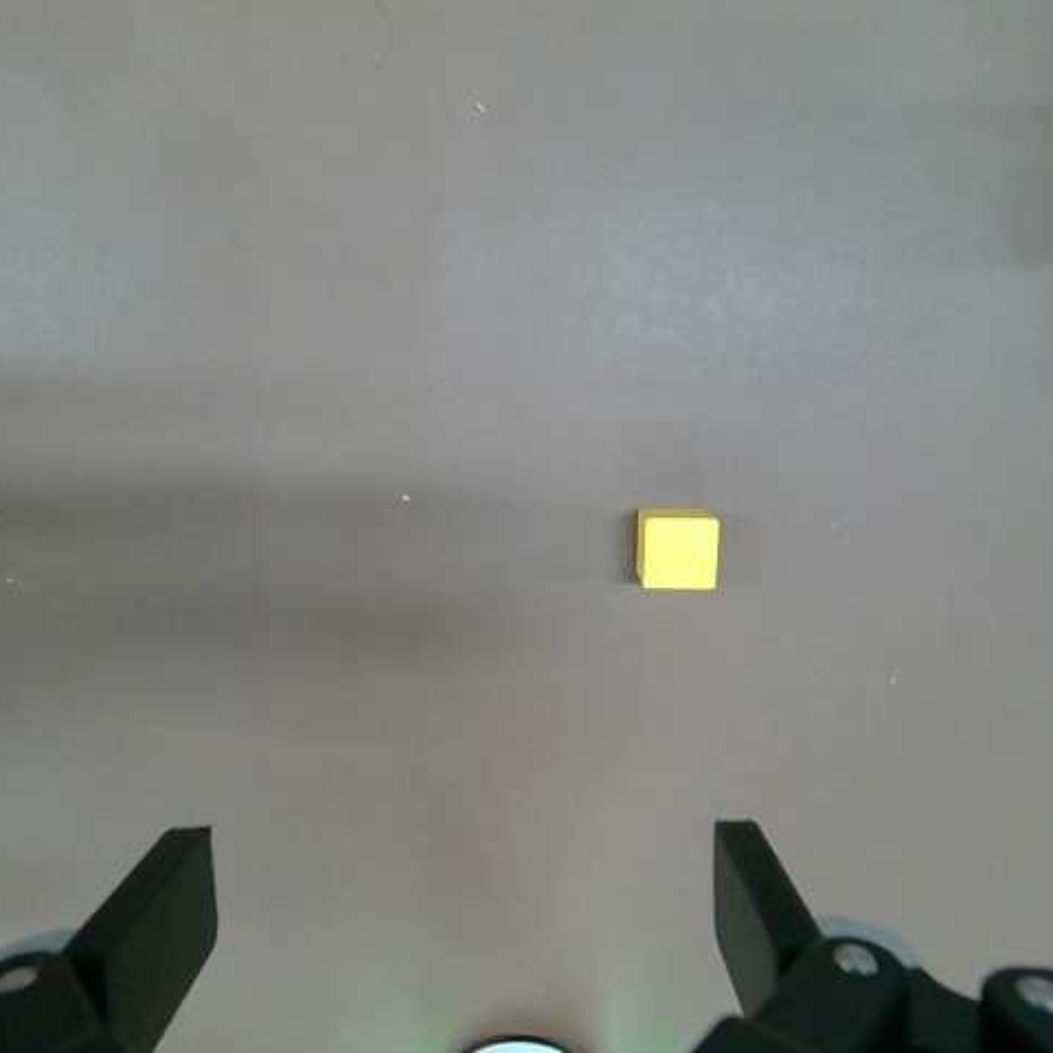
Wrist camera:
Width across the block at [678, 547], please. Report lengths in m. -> 0.057m wide.
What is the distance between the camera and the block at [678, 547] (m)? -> It's roughly 0.574m from the lens.
